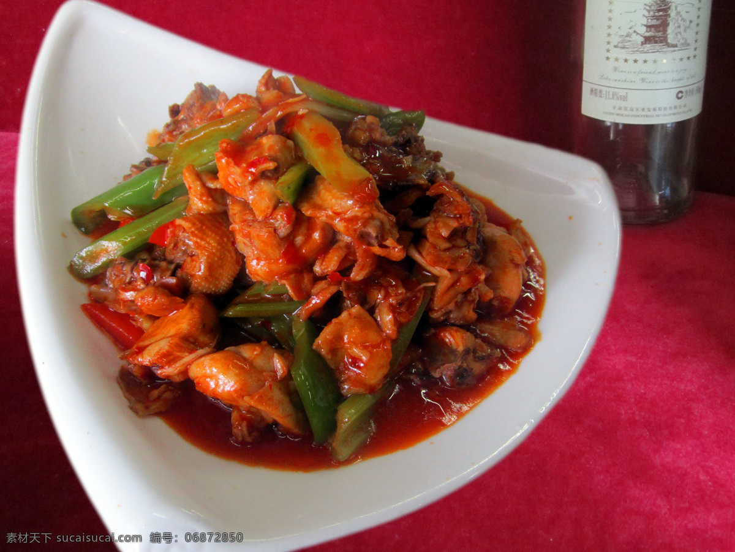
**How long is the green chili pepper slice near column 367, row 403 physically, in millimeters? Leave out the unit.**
80

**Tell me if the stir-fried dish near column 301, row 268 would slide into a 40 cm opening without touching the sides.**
yep

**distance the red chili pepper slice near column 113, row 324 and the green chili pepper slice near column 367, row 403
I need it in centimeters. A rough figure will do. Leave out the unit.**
12

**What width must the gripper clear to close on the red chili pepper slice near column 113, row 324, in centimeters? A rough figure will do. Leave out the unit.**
1

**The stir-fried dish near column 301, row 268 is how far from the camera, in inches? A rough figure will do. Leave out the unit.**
14

